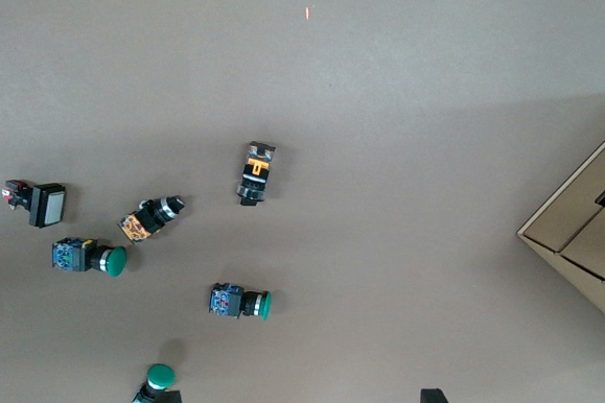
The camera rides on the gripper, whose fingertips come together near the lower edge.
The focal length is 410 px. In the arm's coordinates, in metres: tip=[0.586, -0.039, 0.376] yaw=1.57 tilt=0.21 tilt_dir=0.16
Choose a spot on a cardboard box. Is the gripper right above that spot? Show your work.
Cardboard box: pixel (596, 229)
Going straight down, the gripper lands at: (306, 203)
Error right in the image ≈ 0.317 m
Error up in the image ≈ -0.012 m
Image right, in the arm's axes = (cos(yaw), sin(yaw)) = (cos(1.57), sin(1.57)) = (0.001, 1.000)
Image up, in the arm's axes = (-sin(yaw), cos(yaw)) = (-1.000, 0.001)
Move = error right × image right + error up × image up = 0.317 × (0.001, 1.000) + (-0.012) × (-1.000, 0.001) = (0.012, 0.317) m
New position = tip + move = (0.586, -0.039) + (0.012, 0.317) = (0.598, 0.278) m
Distance to move = √(0.012² + 0.317²) = 0.317 m
Lined up (within 0.02 m)? 0.317 ≥ 0.02, so no
